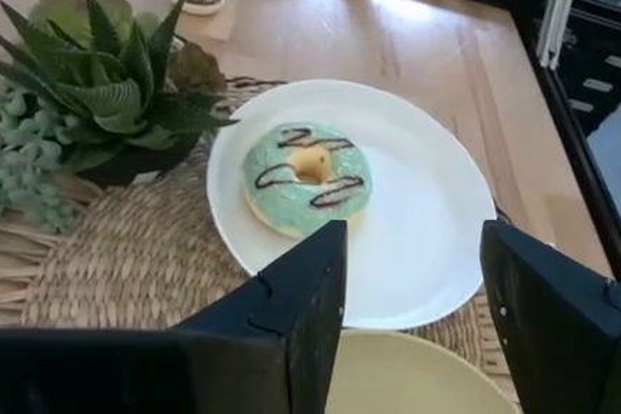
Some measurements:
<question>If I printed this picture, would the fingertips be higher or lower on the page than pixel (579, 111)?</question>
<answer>In the picture, the fingertips appear lower than pixel (579, 111).</answer>
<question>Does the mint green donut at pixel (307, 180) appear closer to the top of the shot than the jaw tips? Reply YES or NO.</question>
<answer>YES.</answer>
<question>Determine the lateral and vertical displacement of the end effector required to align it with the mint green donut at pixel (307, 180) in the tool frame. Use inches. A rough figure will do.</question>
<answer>Move the gripper 2 in to the left and 2 in down.</answer>
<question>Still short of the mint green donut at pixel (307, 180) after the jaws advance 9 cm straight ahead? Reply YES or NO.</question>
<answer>YES.</answer>
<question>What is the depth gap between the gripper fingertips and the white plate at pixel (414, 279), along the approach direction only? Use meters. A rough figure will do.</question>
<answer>0.16 m along the approach axis.</answer>
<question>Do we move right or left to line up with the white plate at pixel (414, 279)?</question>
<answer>Right, that's it.</answer>
